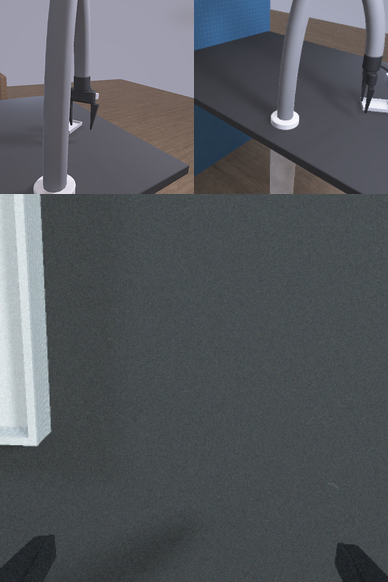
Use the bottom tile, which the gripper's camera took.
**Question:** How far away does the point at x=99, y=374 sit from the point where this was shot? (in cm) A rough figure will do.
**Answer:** ~13 centimetres

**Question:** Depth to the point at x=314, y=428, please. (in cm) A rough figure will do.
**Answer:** ~14 centimetres

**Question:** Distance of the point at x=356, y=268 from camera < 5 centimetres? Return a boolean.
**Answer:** false

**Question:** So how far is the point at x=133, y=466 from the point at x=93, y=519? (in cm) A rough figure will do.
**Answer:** ~3 centimetres

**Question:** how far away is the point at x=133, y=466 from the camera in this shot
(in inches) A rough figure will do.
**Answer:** ~6 inches

